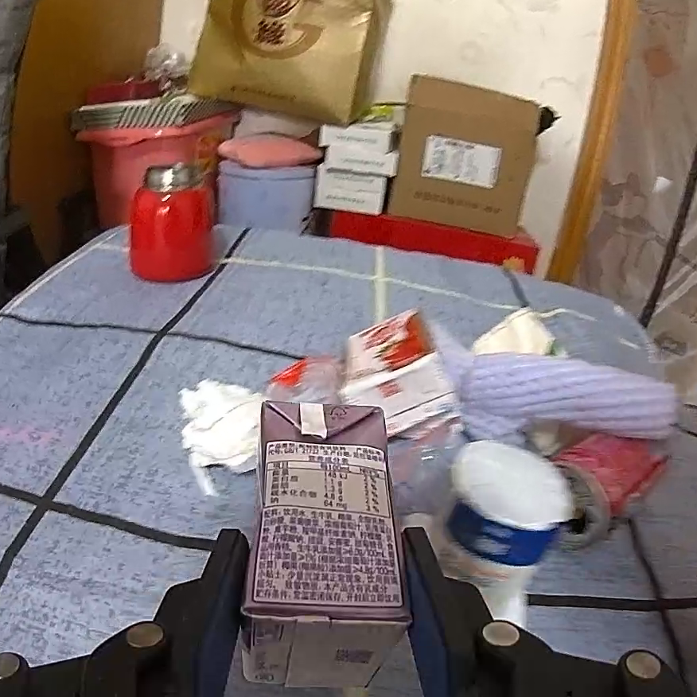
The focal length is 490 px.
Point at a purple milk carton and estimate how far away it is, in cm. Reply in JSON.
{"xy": [323, 609], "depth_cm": 9.6}
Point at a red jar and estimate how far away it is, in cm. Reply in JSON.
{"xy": [173, 217], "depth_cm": 38.8}
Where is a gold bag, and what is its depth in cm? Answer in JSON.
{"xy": [297, 20], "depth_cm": 57.9}
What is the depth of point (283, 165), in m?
0.792
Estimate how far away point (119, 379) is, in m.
0.290
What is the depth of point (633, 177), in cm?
101.9
